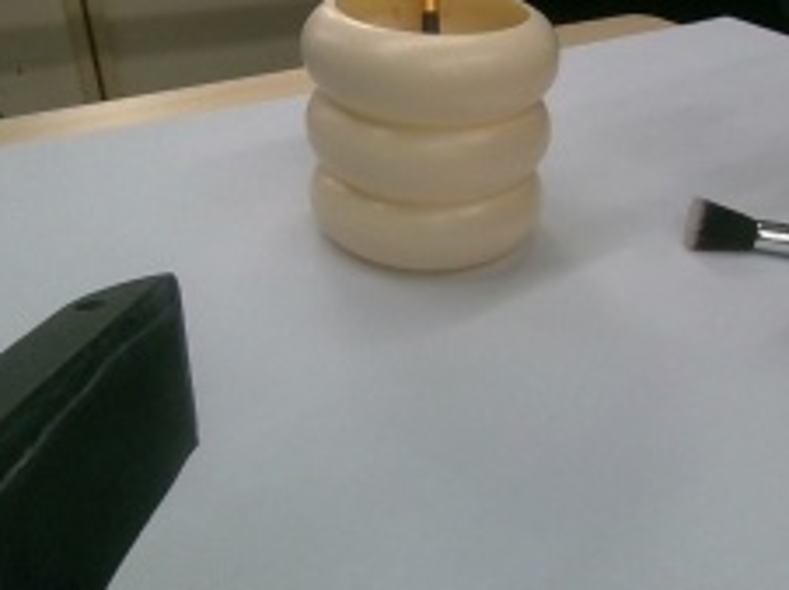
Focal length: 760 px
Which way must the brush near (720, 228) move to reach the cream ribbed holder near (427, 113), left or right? left
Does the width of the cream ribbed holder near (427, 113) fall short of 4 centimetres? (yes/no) No
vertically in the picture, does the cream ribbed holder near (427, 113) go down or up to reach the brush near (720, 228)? down
